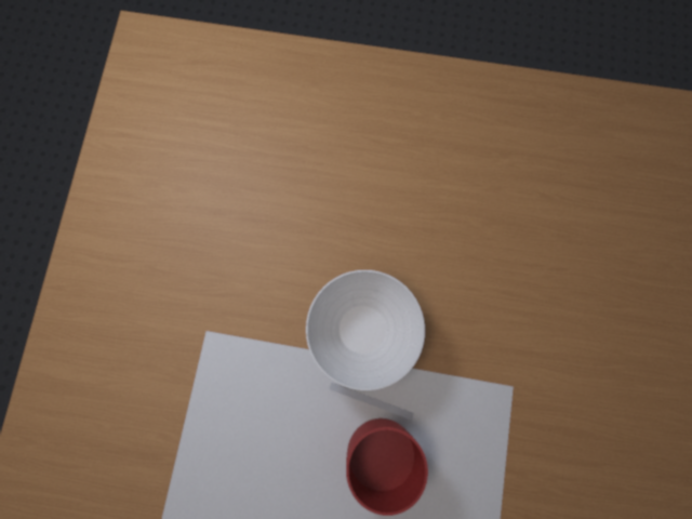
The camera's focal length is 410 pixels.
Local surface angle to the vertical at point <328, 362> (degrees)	29
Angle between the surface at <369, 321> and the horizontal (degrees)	0
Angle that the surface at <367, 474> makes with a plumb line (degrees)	90
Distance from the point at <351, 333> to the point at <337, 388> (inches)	3.6
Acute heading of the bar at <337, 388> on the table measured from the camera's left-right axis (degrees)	20
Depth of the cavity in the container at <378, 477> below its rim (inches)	3.0
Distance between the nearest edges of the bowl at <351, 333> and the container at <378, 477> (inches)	2.1
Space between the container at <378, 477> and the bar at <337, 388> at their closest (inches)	0.4
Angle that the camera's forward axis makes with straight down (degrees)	11
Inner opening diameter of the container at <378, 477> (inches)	4.3
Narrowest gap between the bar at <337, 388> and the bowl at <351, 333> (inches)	1.8
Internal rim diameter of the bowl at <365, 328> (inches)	6.9
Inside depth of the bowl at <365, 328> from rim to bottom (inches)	3.0
